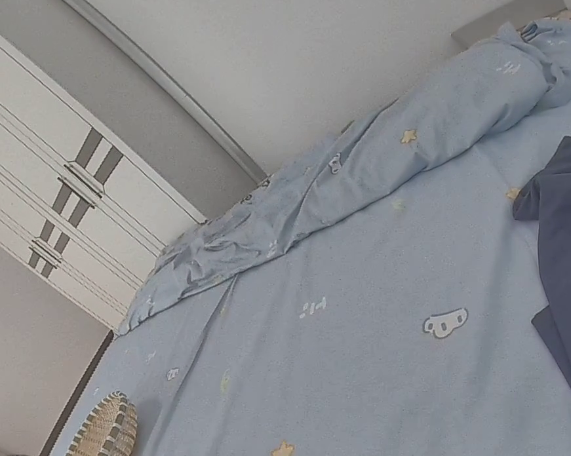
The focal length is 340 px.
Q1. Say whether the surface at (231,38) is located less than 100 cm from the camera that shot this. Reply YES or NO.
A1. NO

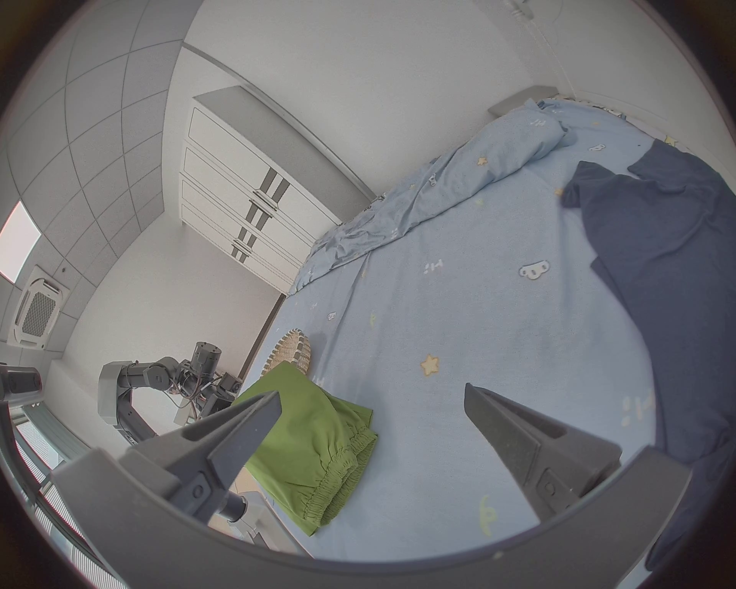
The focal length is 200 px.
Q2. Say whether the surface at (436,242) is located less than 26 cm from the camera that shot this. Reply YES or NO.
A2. NO

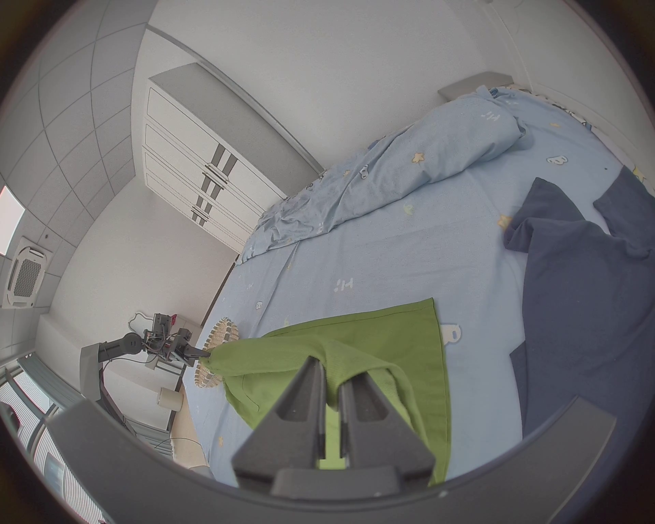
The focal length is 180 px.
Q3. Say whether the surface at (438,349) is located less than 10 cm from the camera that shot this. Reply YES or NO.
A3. NO

